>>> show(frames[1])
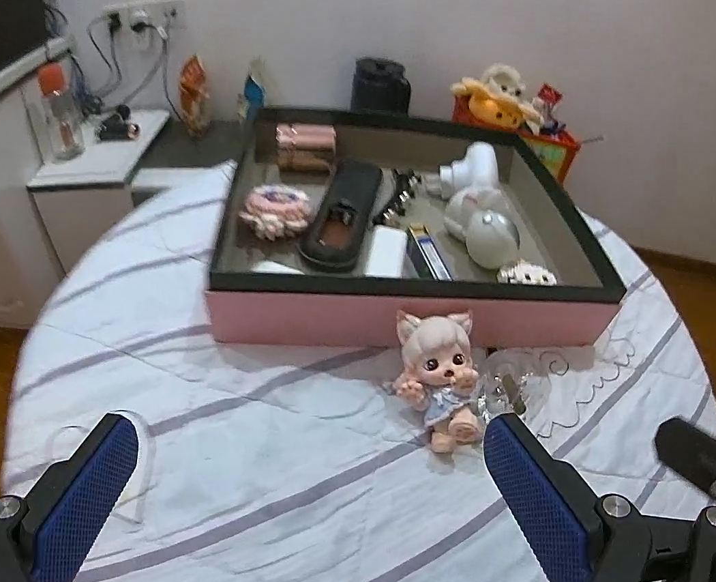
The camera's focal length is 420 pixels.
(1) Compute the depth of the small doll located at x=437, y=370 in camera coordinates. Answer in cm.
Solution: about 22.6 cm
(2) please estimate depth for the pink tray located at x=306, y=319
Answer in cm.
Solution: about 24.4 cm
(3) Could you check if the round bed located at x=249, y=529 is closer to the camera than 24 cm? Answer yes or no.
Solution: yes
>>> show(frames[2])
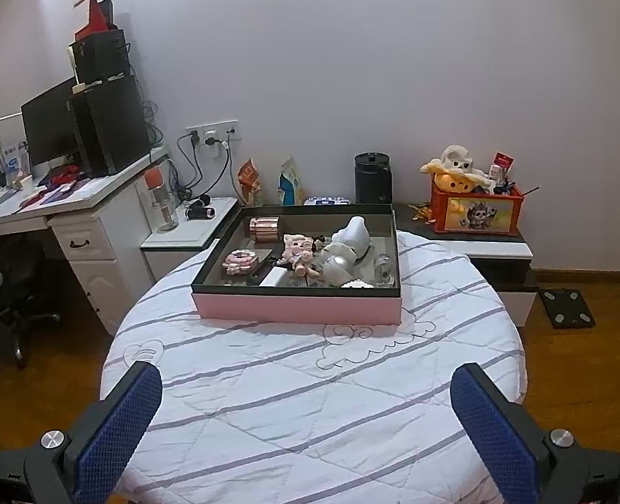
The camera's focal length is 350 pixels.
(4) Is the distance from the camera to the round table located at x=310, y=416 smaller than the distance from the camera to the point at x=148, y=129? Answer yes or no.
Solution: yes
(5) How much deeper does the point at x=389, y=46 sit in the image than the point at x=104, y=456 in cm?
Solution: about 101.7 cm
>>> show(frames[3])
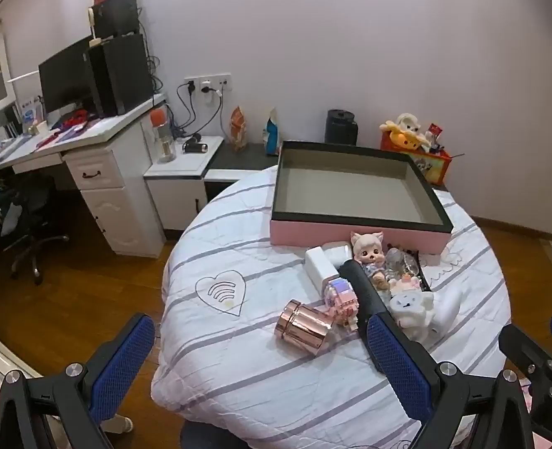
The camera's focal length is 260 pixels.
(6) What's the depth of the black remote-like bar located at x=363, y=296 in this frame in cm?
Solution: about 28.4 cm
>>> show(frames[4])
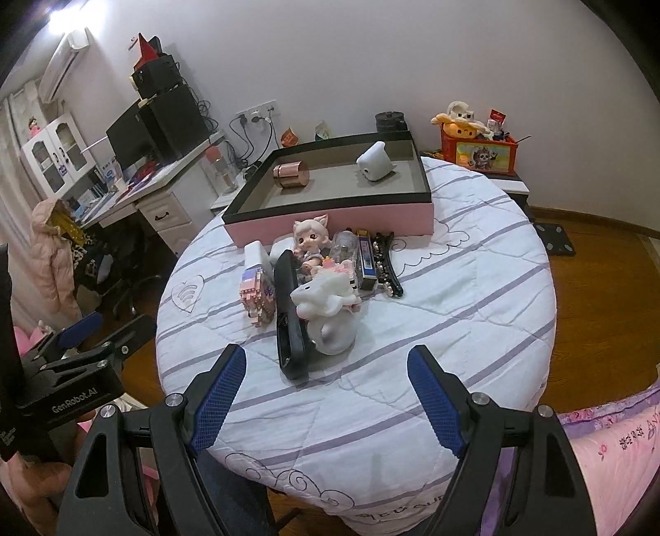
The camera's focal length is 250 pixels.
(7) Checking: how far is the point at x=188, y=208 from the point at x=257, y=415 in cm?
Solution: about 110.5 cm
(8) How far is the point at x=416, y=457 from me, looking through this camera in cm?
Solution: about 15.1 cm
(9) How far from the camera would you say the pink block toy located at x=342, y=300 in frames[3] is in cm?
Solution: about 25.7 cm
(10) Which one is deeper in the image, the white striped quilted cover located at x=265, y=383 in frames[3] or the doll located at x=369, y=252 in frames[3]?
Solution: the doll
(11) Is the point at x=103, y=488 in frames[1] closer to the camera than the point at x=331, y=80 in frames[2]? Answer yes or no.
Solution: yes
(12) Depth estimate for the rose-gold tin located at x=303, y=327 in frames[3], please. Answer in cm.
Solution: about 24.3 cm
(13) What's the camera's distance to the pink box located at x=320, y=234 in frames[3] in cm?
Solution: about 35.5 cm
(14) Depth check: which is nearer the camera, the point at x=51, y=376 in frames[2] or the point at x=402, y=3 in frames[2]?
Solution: the point at x=402, y=3 in frames[2]
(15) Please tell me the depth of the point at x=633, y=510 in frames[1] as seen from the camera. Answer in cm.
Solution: about 6.5 cm
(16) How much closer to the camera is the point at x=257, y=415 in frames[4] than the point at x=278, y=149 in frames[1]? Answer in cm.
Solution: 16.3 cm
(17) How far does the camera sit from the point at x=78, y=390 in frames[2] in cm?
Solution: about 119.4 cm
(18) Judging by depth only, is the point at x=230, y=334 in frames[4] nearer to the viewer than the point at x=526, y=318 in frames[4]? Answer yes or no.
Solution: no
